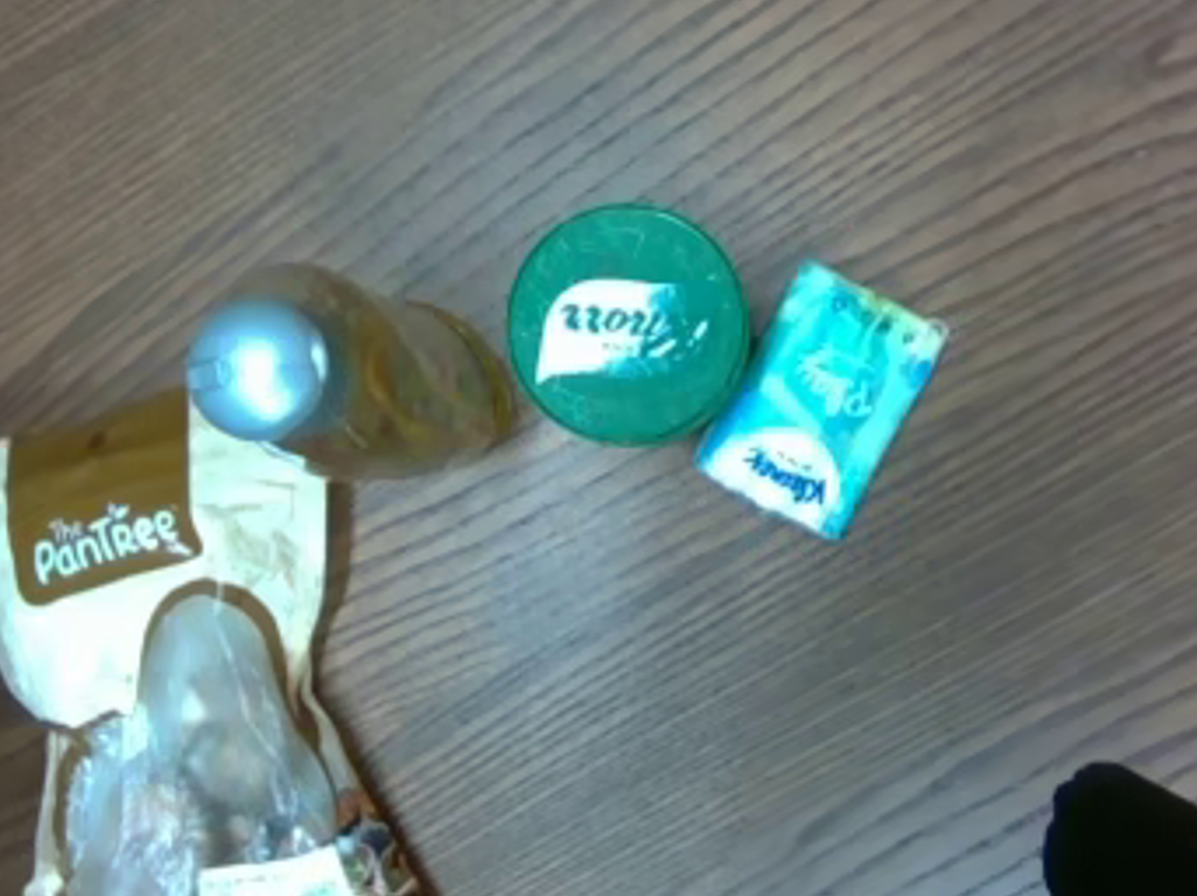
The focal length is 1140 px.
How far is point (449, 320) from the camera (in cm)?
37.0
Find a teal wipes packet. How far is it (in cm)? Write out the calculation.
Pixel: (803, 435)
Edge pixels: (764, 505), (878, 296)
Size in pixels = √((878 - 764)² + (505 - 296)²) = 238 px
Physical size ≈ 7.3 cm
Depth = focal length × physical size / size in pixels = 1140 × 7.3 / 238 = 35.0 cm
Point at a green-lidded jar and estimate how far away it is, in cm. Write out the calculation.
Pixel: (631, 320)
Edge pixels: (509, 323), (747, 323)
Size in pixels = 747 - 509 = 238 px
Physical size ≈ 6.3 cm
Depth = focal length × physical size / size in pixels = 1140 × 6.3 / 238 = 30.2 cm
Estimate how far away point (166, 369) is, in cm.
41.9
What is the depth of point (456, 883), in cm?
39.7
